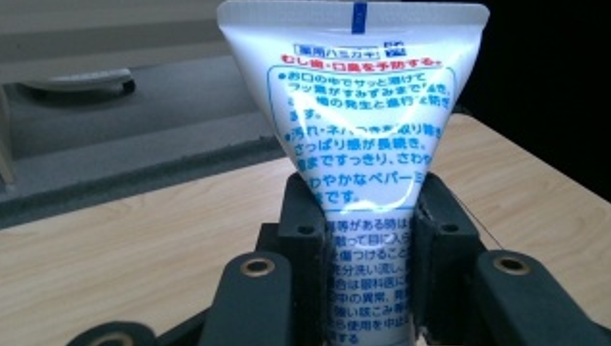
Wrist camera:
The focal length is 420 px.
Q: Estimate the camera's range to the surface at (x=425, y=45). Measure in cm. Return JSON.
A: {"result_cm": 9.1}
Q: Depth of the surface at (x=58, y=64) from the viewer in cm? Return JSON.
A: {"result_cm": 118.4}
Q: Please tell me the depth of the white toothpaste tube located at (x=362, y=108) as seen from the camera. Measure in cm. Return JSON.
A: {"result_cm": 8.7}
